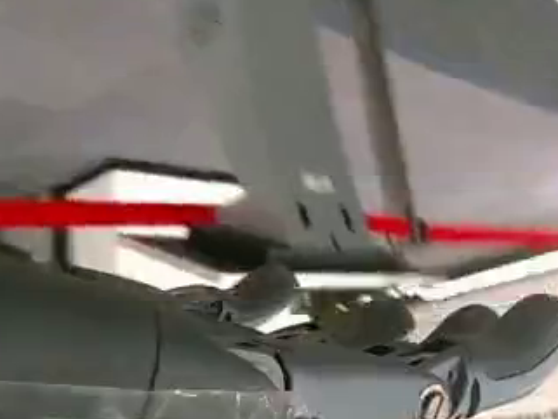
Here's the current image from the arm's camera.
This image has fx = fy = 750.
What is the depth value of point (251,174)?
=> Roughly 1.277 m.
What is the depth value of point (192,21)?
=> Roughly 1.425 m.
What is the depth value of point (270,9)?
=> Roughly 1.363 m.
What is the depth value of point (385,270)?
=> Roughly 1.233 m.
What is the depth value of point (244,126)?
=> Roughly 1.292 m.
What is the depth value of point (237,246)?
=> Roughly 1.241 m.
